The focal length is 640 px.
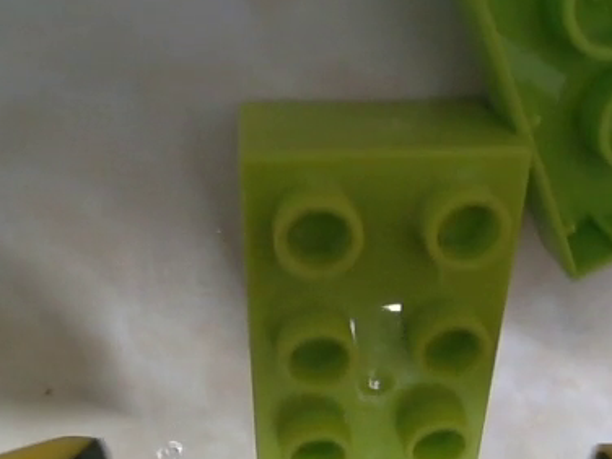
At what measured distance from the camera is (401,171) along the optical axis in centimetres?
6.8

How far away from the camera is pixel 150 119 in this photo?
0.271 feet

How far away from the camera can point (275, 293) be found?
0.242 feet

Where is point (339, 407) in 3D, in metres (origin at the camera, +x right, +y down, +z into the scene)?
(0.004, 0.023, 0.084)

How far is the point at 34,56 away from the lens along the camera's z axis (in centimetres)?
7.8

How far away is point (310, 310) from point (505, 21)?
0.130ft

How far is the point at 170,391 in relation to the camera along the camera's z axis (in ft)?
0.34

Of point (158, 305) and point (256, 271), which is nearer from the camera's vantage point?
point (256, 271)

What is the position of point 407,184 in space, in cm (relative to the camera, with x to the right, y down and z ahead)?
(1.1, -0.5, 6.9)

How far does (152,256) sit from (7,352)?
28 millimetres

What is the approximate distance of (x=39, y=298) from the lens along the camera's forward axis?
94 millimetres

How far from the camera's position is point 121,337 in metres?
0.10

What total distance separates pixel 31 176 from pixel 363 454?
5.8 cm

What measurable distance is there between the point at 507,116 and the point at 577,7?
0.01m

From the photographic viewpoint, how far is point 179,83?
0.08 m

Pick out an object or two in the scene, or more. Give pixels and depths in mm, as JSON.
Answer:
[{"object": "lime green lego", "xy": [378, 349], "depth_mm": 79}]

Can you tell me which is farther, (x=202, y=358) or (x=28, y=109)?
(x=202, y=358)

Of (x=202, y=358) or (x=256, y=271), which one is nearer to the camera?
(x=256, y=271)
